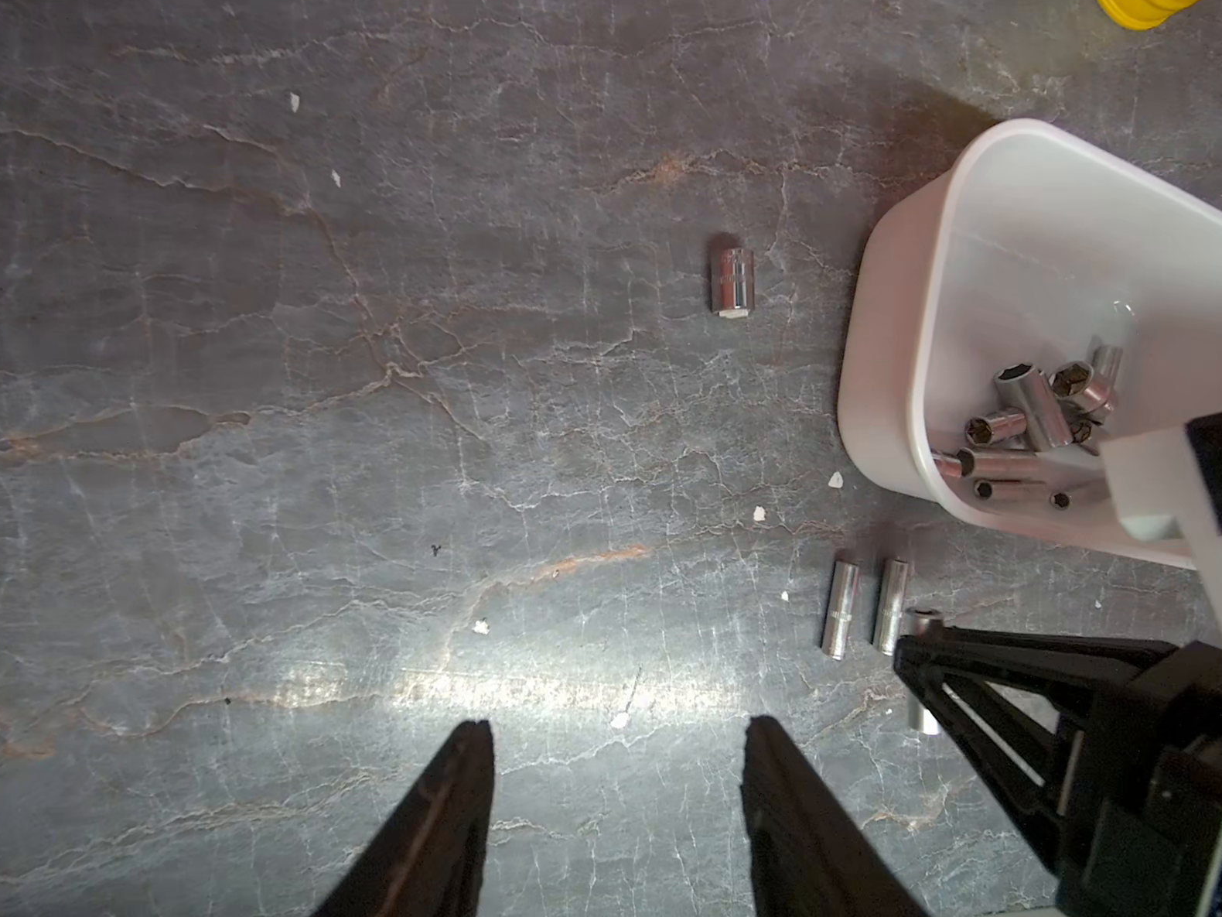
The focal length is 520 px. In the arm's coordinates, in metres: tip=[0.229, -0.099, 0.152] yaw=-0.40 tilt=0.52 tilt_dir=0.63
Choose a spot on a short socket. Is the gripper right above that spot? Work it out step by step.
Short socket: pixel (732, 272)
Spot straight below the gripper: (524, 563)
Error right in the picture: about 0.094 m
Error up in the picture: about 0.122 m
Picture right, in the arm's axes = (cos(yaw), sin(yaw)) = (cos(-0.40), sin(-0.40)) = (0.921, -0.389)
Picture up, in the arm's axes = (-sin(yaw), cos(yaw)) = (0.389, 0.921)
Move = error right * picture right + error up * picture up = 0.094 * (0.921, -0.389) + 0.122 * (0.389, 0.921) = (0.134, 0.076) m
New position = tip + move = (0.229, -0.099) + (0.134, 0.076) = (0.363, -0.023) m
Length of the move = sqrt(0.134^2 + 0.076^2) = 0.154 m
Lined up (within 0.02 m)? 0.154 >= 0.02, so no
